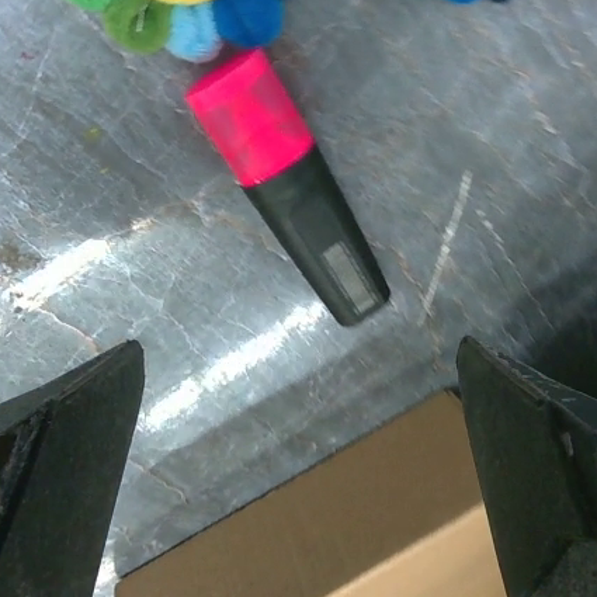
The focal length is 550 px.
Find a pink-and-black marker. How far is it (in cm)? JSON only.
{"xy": [242, 103], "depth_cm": 15.5}
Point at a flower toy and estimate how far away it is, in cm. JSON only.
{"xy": [179, 0], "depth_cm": 13.9}
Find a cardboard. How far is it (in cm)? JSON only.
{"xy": [375, 537], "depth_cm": 21.8}
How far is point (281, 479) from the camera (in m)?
0.259
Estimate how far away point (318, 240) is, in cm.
18.5
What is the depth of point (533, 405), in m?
0.100
